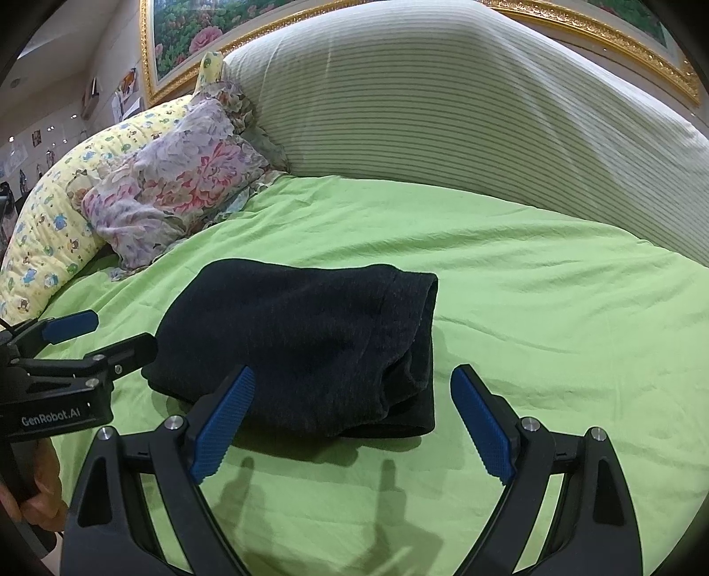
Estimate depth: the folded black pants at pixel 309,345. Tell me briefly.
Roughly 0.180 m from the viewpoint.
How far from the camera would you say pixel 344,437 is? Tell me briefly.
Estimated at 0.185 m.
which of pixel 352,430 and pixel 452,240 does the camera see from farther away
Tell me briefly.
Pixel 452,240, by depth.
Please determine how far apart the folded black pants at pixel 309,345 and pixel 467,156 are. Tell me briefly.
Around 0.395 m.
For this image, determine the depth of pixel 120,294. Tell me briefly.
Depth: 0.317 m.
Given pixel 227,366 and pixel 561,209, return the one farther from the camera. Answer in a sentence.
Pixel 561,209 is more distant.
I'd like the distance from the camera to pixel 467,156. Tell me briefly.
Roughly 0.380 m.
